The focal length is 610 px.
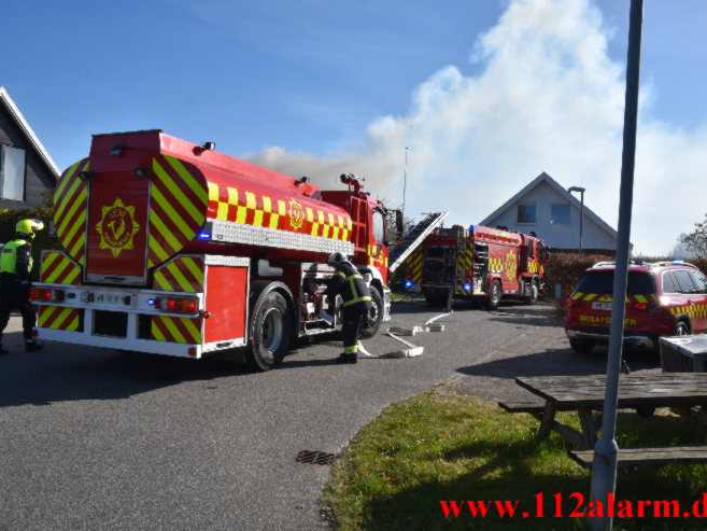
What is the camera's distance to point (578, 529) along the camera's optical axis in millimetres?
3347

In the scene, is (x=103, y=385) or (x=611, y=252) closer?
(x=103, y=385)

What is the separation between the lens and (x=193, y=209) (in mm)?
7015

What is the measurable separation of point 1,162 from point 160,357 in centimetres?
1500

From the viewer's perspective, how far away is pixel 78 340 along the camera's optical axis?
23.7ft

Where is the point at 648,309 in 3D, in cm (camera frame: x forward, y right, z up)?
(950, 459, -69)

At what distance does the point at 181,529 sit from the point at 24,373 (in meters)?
4.97

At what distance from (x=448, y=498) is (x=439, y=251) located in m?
16.1

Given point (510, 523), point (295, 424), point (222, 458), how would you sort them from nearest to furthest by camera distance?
point (510, 523)
point (222, 458)
point (295, 424)

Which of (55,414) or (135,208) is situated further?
(135,208)

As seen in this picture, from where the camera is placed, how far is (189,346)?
6.65m

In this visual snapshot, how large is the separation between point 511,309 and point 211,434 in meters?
17.3

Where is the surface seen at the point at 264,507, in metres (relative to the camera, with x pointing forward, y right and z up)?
(3.66, -0.54, -1.46)

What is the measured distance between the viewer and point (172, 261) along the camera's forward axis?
6.89m

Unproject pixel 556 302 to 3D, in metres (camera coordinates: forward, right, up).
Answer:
(18.52, 6.18, -1.11)

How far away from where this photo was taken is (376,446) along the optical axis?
4873mm

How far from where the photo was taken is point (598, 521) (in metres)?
3.22

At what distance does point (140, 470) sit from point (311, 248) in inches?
210

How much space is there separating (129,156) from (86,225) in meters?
1.05

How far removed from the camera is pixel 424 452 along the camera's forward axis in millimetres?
4701

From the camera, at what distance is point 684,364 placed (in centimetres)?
607

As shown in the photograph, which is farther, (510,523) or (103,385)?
(103,385)

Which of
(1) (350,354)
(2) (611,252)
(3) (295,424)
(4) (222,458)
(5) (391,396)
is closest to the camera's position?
(4) (222,458)
